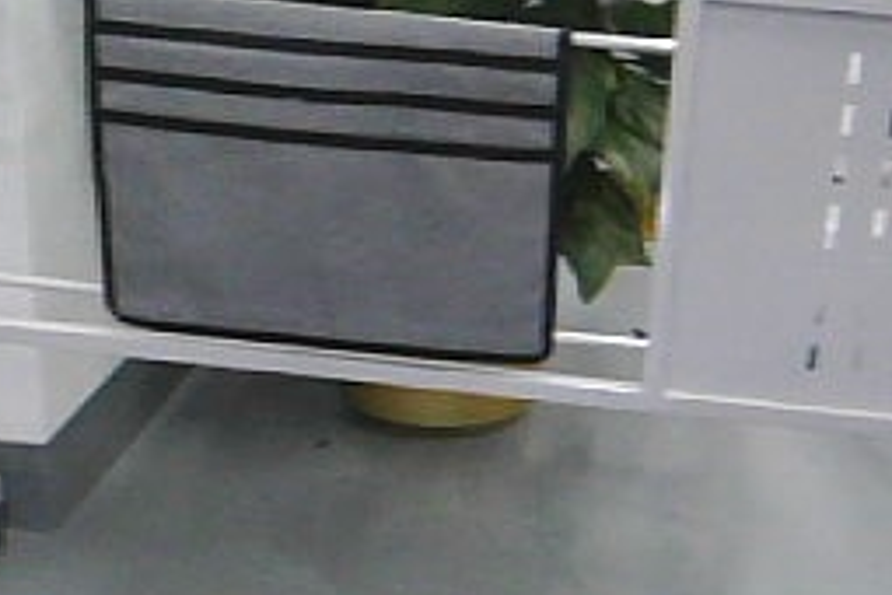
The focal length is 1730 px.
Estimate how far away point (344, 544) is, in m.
2.155
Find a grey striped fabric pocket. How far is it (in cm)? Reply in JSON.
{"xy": [316, 173], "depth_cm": 147.6}
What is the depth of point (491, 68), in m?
1.415
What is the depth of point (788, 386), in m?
1.498
